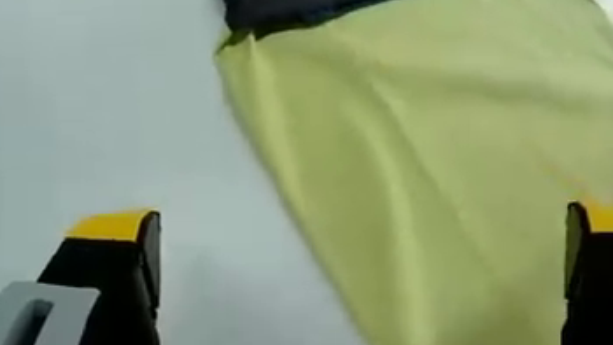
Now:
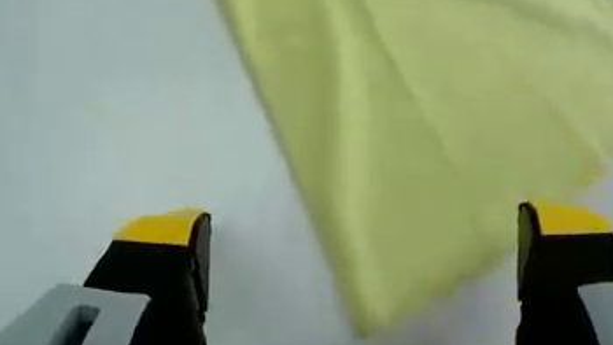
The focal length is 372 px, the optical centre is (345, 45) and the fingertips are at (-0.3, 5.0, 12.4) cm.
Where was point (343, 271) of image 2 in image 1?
out of view
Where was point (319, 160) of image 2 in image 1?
[379, 303]
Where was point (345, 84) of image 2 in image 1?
[398, 228]
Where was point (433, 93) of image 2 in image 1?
[481, 217]
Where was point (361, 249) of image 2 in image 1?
out of view
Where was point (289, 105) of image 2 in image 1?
[346, 262]
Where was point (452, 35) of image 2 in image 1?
[493, 150]
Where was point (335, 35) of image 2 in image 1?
[383, 179]
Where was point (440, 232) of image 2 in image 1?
out of view
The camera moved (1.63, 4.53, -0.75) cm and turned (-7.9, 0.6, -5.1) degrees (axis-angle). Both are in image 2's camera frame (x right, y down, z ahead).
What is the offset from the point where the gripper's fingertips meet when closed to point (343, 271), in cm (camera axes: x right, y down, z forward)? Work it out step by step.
In image 1: out of view, so can't triangulate
Depth: about 12.7 cm
Right of the camera: about -0.1 cm
Down from the camera: about 8.9 cm
From the fingertips = (right, down, depth) - fingertips = (-0.1, 8.9, 12.7) - (-0.3, 5.0, 12.4) = (0.2, 3.9, 0.3) cm
If I closed now, would that point be between the fingertips? no
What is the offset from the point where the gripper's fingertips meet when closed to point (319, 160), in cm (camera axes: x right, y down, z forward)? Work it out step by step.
In image 1: (379, 303)
Lens distortion: too large to triangulate
Depth: about 15.1 cm
Right of the camera = (x - centre x) * depth / focal length = (319 - 345) * 15.1 / 372 = -1.1 cm
Down from the camera = (y - centre y) * depth / focal length = (160 - 45) * 15.1 / 372 = 4.7 cm
From the fingertips = (right, down, depth) - fingertips = (-1.1, 4.7, 15.1) - (-0.3, 5.0, 12.4) = (-0.8, -0.3, 2.7) cm
If I closed now, would that point be between the fingertips? no
